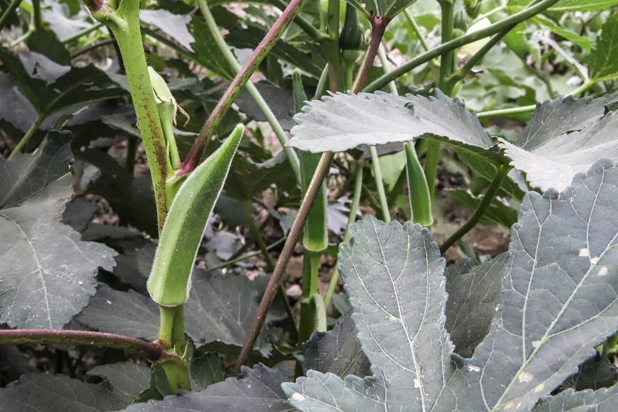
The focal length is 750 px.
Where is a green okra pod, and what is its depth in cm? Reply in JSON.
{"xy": [189, 225], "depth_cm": 48.2}
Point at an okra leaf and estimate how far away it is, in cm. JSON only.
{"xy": [387, 122], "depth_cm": 48.9}
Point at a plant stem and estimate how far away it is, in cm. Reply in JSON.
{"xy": [300, 220], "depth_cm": 56.9}
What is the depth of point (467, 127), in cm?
53.5
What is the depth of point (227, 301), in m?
0.72
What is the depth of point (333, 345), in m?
0.54
